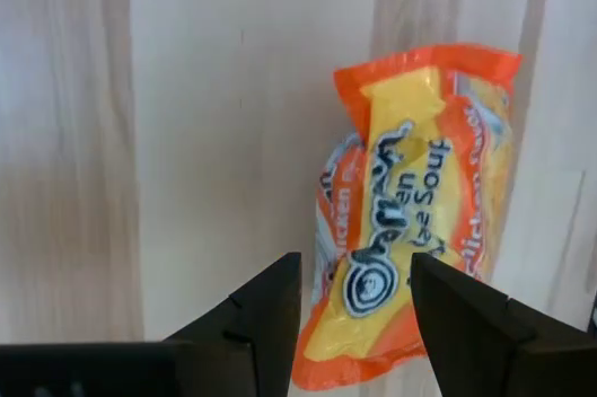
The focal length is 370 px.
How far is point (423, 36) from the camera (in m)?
0.160
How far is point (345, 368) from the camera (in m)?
0.131
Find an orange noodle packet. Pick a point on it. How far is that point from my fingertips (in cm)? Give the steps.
Where the fingertips would meet: at (357, 270), depth ~ 11.0 cm
Orange noodle packet: at (415, 203), depth ~ 13.1 cm
Forward = object depth - fingertip depth = 13.1 - 11.0 = 2.1 cm
Right of the fingertips ~ 2.3 cm
Down from the fingertips ~ -2.0 cm
Total distance = sqrt(forward**2 + right**2 + down**2) = sqrt(2.1**2 + 2.3**2 + (-2.0)**2) = 3.7 cm
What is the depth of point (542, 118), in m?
0.210
